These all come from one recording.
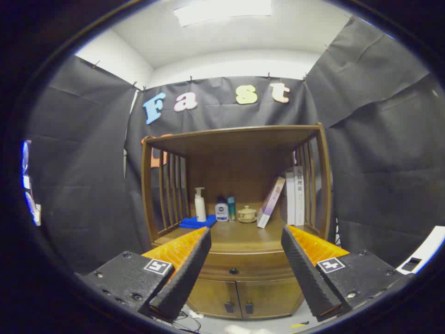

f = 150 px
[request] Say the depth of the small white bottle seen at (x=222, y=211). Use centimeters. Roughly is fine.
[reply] 69cm.
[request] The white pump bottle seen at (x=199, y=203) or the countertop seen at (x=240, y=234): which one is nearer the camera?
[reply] The countertop.
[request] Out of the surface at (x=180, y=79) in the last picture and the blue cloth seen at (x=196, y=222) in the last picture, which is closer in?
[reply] The blue cloth seen at (x=196, y=222) in the last picture.
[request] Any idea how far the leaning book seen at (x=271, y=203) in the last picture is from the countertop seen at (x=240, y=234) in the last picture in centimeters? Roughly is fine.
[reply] 18cm.
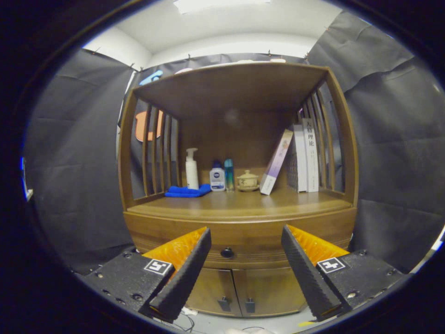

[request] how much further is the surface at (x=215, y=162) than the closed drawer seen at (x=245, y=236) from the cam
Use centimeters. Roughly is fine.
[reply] 36cm.
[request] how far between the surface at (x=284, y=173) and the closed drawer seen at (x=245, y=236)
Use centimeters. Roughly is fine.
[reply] 40cm.
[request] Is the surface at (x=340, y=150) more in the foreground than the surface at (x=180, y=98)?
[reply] No.
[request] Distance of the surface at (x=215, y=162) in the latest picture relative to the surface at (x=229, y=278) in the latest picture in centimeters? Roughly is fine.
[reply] 48cm.
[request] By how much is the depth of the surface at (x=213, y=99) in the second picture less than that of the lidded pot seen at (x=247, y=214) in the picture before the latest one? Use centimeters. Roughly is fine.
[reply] 15cm.
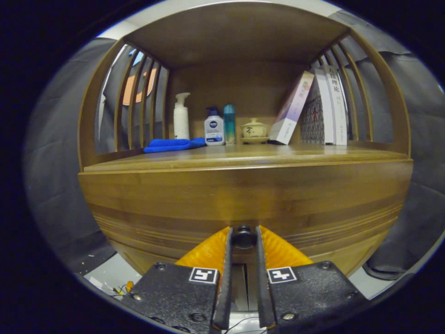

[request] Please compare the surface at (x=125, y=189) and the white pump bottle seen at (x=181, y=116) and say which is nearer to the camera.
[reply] The surface at (x=125, y=189).
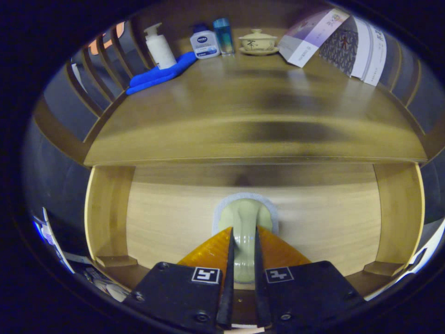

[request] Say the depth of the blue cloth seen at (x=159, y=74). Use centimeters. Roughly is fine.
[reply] 22cm.
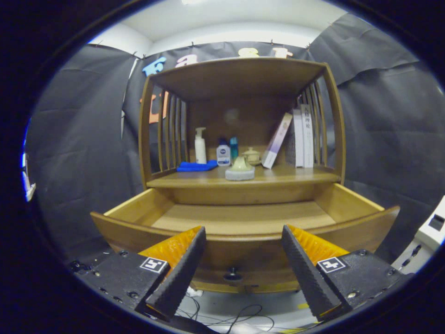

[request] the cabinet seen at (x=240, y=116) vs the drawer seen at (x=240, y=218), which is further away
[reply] The cabinet.
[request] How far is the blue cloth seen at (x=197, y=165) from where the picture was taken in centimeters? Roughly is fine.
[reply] 58cm.
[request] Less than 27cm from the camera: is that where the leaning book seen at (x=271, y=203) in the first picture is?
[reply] No.
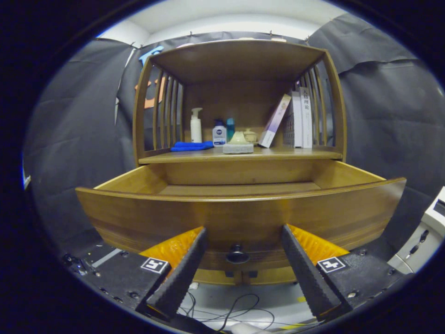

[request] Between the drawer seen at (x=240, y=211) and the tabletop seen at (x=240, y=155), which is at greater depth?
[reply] The tabletop.
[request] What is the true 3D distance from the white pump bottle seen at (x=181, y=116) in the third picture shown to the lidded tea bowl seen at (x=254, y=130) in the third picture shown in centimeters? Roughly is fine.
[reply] 22cm.
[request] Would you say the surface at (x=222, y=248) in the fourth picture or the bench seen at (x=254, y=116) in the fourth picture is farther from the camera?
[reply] The bench seen at (x=254, y=116) in the fourth picture.
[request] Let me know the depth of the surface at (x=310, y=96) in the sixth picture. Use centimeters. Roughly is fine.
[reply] 42cm.
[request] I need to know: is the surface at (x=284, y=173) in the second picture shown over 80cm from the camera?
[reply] No.
